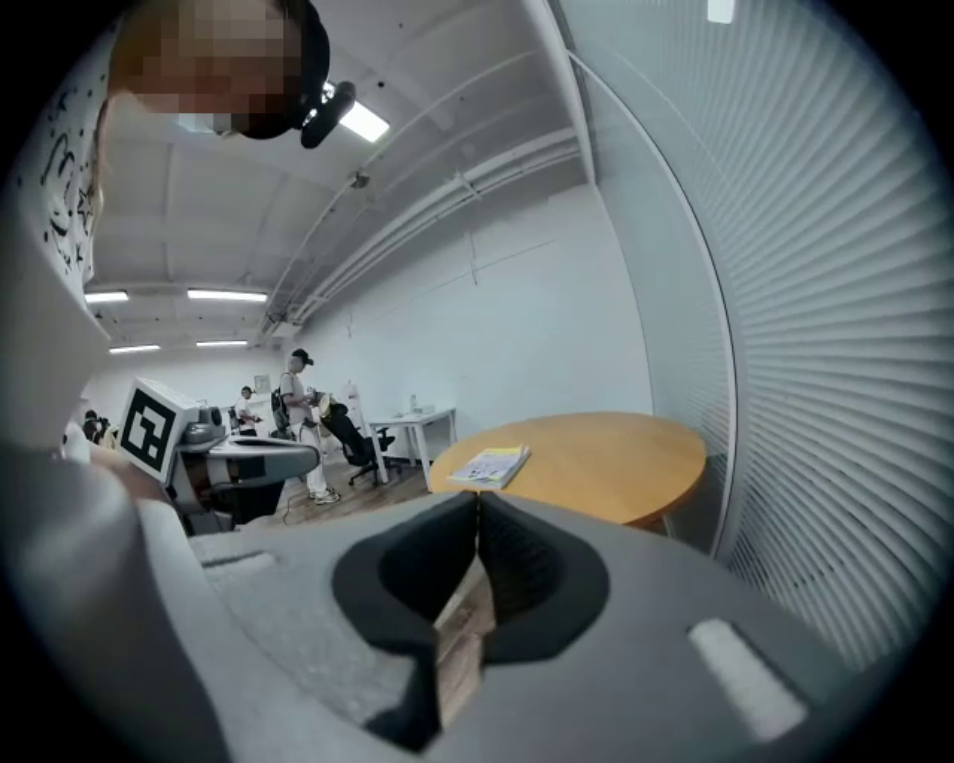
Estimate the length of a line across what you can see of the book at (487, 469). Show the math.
True size ≈ 22.4 cm
Edges: (451, 473), (521, 466)
Apparent size = √((521 − 451)² + (473 − 466)²) = 70 px
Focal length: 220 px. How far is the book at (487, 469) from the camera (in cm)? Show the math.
Distance from the camera = focal length × true size ÷ apparent size = 220 × 22.4 ÷ 70 = 70.4 cm
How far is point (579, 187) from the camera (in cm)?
166.4
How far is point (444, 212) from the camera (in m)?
2.001
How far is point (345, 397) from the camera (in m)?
3.453
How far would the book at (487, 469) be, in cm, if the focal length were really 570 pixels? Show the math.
Distance from the camera = focal length × true size ÷ apparent size = 570 × 22.4 ÷ 70 = 182.4 cm
